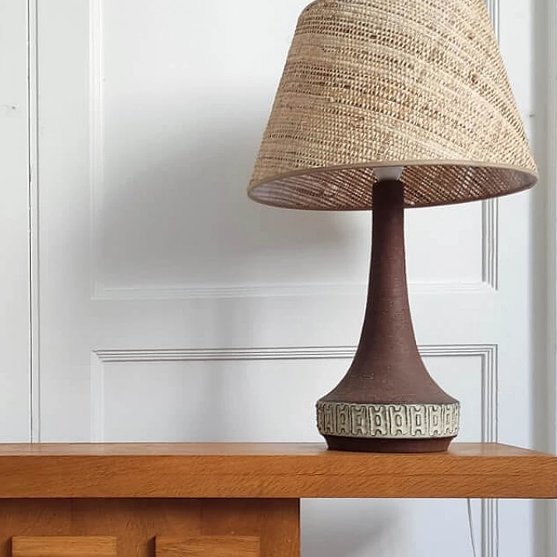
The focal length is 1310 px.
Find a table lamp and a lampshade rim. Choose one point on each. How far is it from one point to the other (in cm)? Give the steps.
Table lamp: pixel (388, 155), depth ≈ 158.8 cm
Lampshade rim: pixel (511, 189), depth ≈ 182.9 cm
Offset in the image plane ≈ 22.4 cm
Depth offset = 182.9 - 158.8 = 24.1 cm
Total distance = sqrt(offset in the image plane^2 + depth offset^2) = sqrt(22.4^2 + 24.1^2) = 32.9 cm
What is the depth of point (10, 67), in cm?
206.0
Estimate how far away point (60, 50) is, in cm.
206.0
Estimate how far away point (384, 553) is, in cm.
206.8
